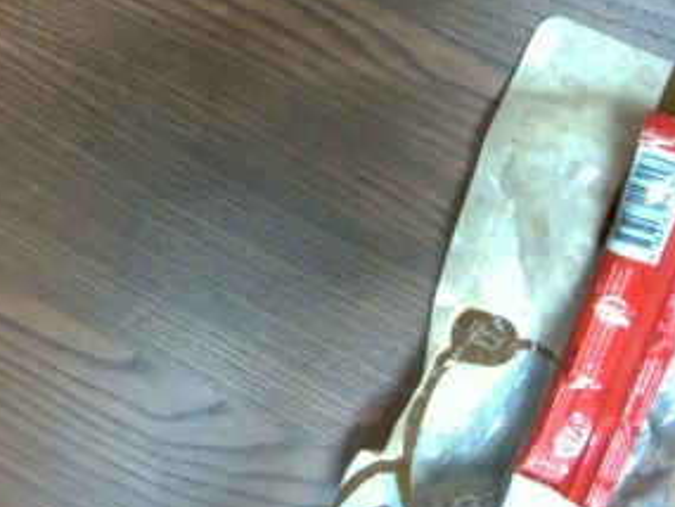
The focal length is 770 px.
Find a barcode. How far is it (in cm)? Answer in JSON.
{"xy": [661, 169], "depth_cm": 21.9}
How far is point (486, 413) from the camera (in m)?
0.27
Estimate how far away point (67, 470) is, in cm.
32.8
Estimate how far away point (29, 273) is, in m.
0.31
